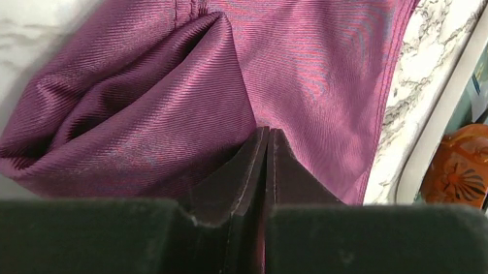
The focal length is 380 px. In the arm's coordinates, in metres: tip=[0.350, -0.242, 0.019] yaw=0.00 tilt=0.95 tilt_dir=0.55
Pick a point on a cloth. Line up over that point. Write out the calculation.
Cloth: pixel (249, 26)
Going straight down, the gripper lands at: (258, 133)
Error right in the picture ≈ -0.004 m
Error up in the picture ≈ 0.045 m
Picture right, in the arm's axes = (cos(yaw), sin(yaw)) = (cos(0.00), sin(0.00)) = (1.000, 0.000)
Picture up, in the arm's axes = (-sin(yaw), cos(yaw)) = (0.000, 1.000)
Move = error right × picture right + error up × picture up = -0.004 × (1.000, 0.000) + 0.045 × (0.000, 1.000) = (-0.004, 0.045) m
Goal = tip + move = (0.350, -0.242) + (-0.004, 0.045) = (0.346, -0.197) m
Length of the move = √((-0.004)² + 0.045²) = 0.045 m
Lined up already (within 0.02 m)? 0.045 ≥ 0.02, so no
